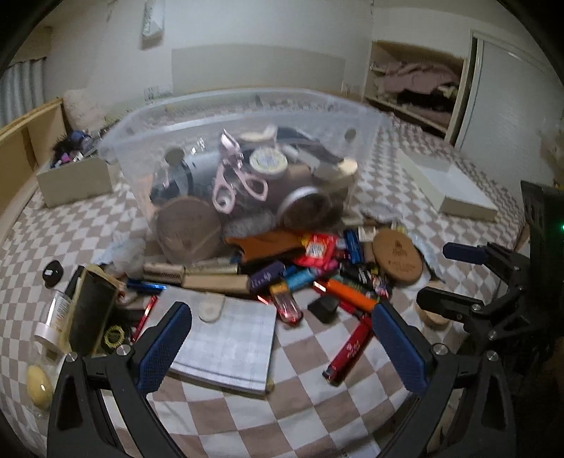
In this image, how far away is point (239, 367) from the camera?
17.7cm

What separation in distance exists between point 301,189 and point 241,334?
0.20 meters

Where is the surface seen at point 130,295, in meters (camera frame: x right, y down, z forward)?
(-0.201, 0.073, 0.235)

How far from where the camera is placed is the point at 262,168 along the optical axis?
0.858 feet

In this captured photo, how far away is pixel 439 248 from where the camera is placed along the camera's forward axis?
33.2cm

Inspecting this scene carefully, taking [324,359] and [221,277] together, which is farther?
[221,277]

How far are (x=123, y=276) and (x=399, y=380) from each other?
0.37 meters

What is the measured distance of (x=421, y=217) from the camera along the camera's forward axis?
0.40 meters

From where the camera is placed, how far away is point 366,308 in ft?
0.77

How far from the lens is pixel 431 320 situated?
0.21 metres

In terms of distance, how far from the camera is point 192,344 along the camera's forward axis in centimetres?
19.0

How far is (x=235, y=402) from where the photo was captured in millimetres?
163

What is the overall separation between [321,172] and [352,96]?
156.2 centimetres

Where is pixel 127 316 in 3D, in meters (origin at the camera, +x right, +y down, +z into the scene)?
(-0.188, 0.094, 0.208)

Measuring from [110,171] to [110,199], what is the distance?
0.07m

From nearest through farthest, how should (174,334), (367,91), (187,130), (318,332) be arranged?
1. (174,334)
2. (187,130)
3. (318,332)
4. (367,91)

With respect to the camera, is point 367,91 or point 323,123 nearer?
point 323,123

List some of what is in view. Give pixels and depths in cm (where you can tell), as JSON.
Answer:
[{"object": "glass bottle", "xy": [56, 314]}, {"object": "clear plastic bin", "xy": [247, 116]}, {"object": "white open box", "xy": [448, 183], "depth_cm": 56.2}, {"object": "dark case", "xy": [90, 310]}, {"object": "grid-pattern notebook", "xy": [229, 345], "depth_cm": 19.4}]
